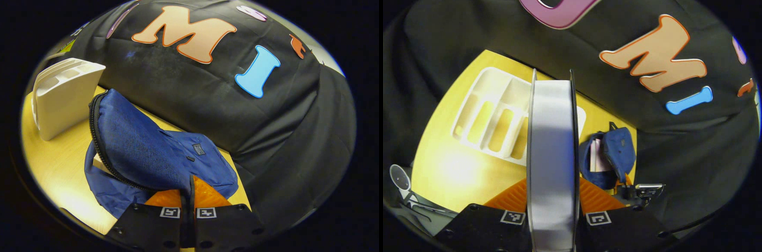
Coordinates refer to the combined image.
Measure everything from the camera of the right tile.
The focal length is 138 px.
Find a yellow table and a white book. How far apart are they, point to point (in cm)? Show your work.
Yellow table: at (452, 169), depth ≈ 35.3 cm
White book: at (552, 157), depth ≈ 10.4 cm
Gap across the image ≈ 39.5 cm
Depth gap = 35.3 - 10.4 = 24.9 cm
Straight-line distance = √(gap across the image² + depth gap²) = √(39.5² + 24.9²) = 46.7 cm
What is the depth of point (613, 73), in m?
0.444
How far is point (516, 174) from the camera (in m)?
0.464
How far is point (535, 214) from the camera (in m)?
0.085
